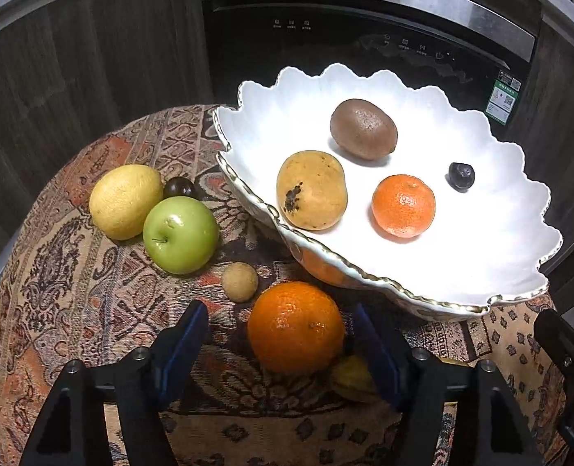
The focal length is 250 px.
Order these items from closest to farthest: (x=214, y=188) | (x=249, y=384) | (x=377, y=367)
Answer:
1. (x=377, y=367)
2. (x=249, y=384)
3. (x=214, y=188)

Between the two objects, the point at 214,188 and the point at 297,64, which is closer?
the point at 214,188

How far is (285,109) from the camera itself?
22.2 cm

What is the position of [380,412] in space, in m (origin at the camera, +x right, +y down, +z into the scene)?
(0.052, 0.098, 0.105)

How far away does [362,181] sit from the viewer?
20.5 cm

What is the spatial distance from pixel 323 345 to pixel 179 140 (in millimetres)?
262

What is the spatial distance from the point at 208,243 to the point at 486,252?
0.204 metres

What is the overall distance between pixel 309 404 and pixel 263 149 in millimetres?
178

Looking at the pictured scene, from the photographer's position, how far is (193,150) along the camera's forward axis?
0.243m

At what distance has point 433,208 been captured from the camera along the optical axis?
15.0 centimetres

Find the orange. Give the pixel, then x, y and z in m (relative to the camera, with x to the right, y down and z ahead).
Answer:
(295, 326), at (0.004, 0.040, 0.103)

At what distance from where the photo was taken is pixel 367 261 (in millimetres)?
158

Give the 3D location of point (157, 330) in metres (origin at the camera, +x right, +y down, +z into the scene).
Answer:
(-0.079, 0.060, 0.131)

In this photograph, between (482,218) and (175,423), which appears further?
(482,218)

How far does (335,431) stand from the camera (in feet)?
0.326

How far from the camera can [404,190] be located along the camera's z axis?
5.91 inches

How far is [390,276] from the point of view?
0.152 metres

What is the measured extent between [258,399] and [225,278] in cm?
7.1
